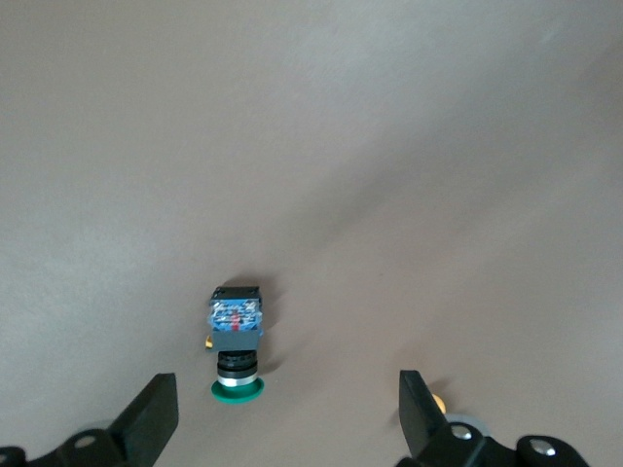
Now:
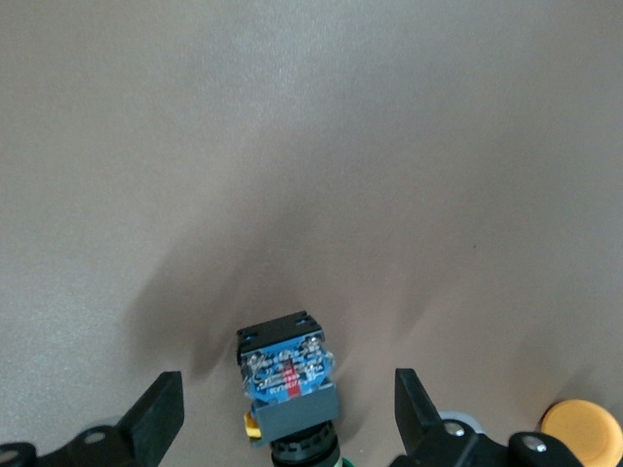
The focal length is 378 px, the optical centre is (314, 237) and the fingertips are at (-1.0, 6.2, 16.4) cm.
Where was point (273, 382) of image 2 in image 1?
[224, 319]
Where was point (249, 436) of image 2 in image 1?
[206, 346]
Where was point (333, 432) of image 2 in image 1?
[254, 358]
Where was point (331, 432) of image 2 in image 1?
[253, 358]
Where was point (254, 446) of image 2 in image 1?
[207, 351]
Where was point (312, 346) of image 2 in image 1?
[251, 306]
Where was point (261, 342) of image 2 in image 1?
[224, 296]
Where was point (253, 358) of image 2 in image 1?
[217, 304]
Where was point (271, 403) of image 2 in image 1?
[220, 330]
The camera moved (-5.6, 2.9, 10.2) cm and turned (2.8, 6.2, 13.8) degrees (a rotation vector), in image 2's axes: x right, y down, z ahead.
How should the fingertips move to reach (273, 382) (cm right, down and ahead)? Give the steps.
Same point in image 1: (224, 319)
Lens distortion: small
With the camera's turn undone = (224, 319) rotated by (-2.8, -6.2, -13.8) degrees = (204, 366)
Parallax in x = 204 − 273 = -69 px
Pixels from centre = 204 − 314 = -110 px
Depth = (focal length × move right − pixels from centre × move ahead) ÷ parallax = (378 × (-5.6) − (-110) × 10.2) ÷ (-69) = (-2116.8 − (-1122)) ÷ (-69) = -994.8 ÷ (-69) = 14.4 cm
Right of the camera = (x − centre x) × depth ÷ focal length = (273 − 314) × 14.4 ÷ 378 = -1.6 cm
Down from the camera = (y − centre y) × depth ÷ focal length = (382 − 237) × 14.4 ÷ 378 = 5.5 cm
From the fingertips = (right, down, depth) − fingertips = (-1.6, 5.5, 14.4) − (-1.0, 6.2, 16.4) = (-0.6, -0.7, -2.0) cm
Between the fingers? yes
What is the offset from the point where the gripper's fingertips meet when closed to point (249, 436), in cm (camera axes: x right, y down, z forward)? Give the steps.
Same point in image 1: (206, 346)
Lens distortion: small
With the camera's turn undone = (206, 346) rotated by (-2.8, -6.2, -13.8) degrees = (192, 399)
Parallax in x = 192 − 249 = -57 px
Pixels from centre = 192 − 314 = -122 px
Depth = (focal length × move right − pixels from centre × move ahead) ÷ parallax = (378 × (-5.6) − (-122) × 10.2) ÷ (-57) = (-2116.8 − (-1244.4)) ÷ (-57) = -872.4 ÷ (-57) = 15.3 cm
Right of the camera = (x − centre x) × depth ÷ focal length = (249 − 314) × 15.3 ÷ 378 = -2.6 cm
Down from the camera = (y − centre y) × depth ÷ focal length = (436 − 237) × 15.3 ÷ 378 = 8.1 cm
From the fingertips = (right, down, depth) − fingertips = (-2.6, 8.1, 15.3) − (-1.0, 6.2, 16.4) = (-1.6, 1.9, -1.1) cm
Between the fingers? no
